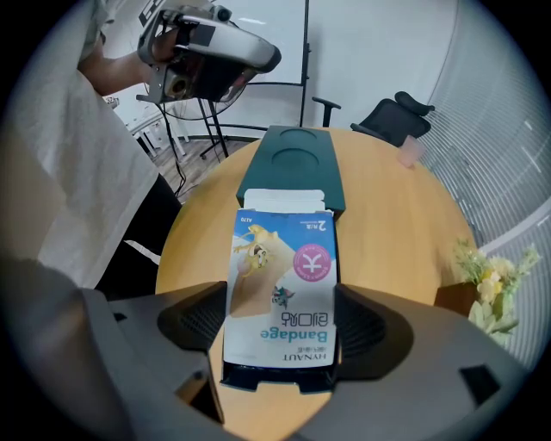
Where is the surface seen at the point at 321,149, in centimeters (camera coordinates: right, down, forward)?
(8.5, -14.0, 22.7)

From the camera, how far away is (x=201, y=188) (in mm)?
270

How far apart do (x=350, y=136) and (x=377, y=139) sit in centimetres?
14.5

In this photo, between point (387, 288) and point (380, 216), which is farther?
point (380, 216)

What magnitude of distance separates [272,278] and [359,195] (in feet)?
0.887

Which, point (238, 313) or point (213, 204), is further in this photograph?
point (213, 204)

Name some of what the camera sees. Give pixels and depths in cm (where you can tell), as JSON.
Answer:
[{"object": "teal lid", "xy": [294, 163], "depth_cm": 20.5}, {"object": "dark open box", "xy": [257, 377]}]

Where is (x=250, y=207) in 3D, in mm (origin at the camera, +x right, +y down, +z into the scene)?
(-23, -12, 107)

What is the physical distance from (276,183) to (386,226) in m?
0.235

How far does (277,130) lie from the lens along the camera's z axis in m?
0.266

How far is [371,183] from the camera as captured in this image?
11.03 inches

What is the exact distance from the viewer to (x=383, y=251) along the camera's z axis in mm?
196

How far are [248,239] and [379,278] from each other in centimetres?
22.2

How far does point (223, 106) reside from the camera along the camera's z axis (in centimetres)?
74.4

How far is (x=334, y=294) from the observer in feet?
0.263

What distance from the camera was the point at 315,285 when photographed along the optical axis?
8.3cm

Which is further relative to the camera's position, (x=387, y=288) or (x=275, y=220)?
(x=387, y=288)

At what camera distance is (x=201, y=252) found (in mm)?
199
